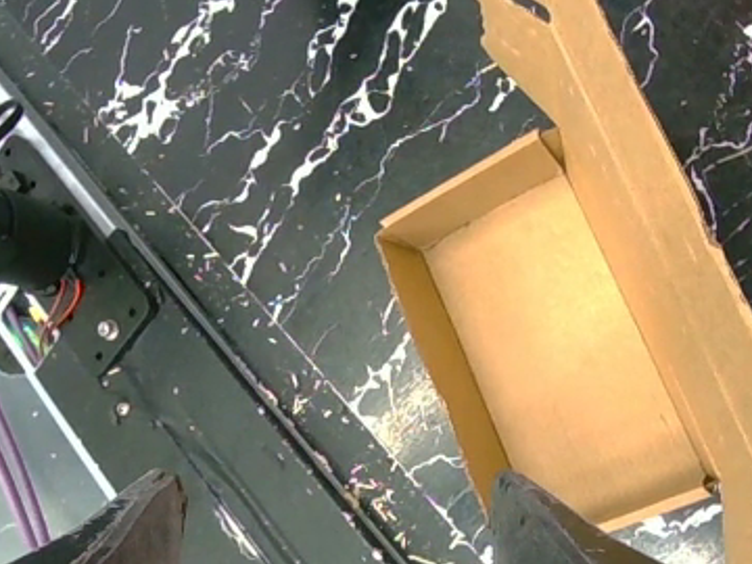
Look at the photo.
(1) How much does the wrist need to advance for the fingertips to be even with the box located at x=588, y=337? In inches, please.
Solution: Approximately 8.1 inches
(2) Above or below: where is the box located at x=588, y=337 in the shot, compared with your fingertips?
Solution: Above
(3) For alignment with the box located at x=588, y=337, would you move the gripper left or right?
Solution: Right
